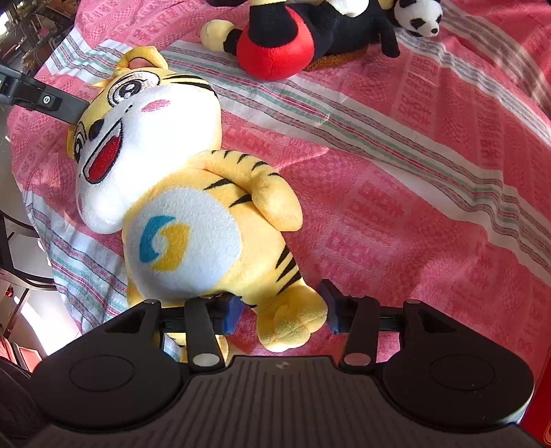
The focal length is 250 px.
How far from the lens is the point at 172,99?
104 mm

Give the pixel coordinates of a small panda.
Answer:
(418,17)

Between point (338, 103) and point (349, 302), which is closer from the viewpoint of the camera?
point (349, 302)

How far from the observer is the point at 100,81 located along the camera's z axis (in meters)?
0.25

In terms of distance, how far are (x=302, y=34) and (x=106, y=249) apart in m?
0.23

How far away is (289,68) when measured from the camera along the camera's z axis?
0.20m

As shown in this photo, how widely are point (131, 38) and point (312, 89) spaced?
0.29m

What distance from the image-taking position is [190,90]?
11.0 cm

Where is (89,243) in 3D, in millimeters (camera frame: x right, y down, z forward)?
(-157, 17, 165)

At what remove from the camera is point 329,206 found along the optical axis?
18.3cm

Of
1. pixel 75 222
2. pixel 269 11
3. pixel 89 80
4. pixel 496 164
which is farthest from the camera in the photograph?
pixel 89 80

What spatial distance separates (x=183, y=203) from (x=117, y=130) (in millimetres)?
50

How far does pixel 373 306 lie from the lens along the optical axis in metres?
0.09

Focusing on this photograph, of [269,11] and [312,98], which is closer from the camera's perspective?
[269,11]

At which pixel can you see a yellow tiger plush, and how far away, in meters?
[186, 220], 0.104 meters

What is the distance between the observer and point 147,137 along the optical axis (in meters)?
0.10

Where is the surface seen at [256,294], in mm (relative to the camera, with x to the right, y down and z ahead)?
(-11, 29, 103)

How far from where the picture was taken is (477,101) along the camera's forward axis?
0.800ft

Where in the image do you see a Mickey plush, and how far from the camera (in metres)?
[275, 45], 0.172 metres

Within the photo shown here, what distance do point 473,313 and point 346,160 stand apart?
163mm
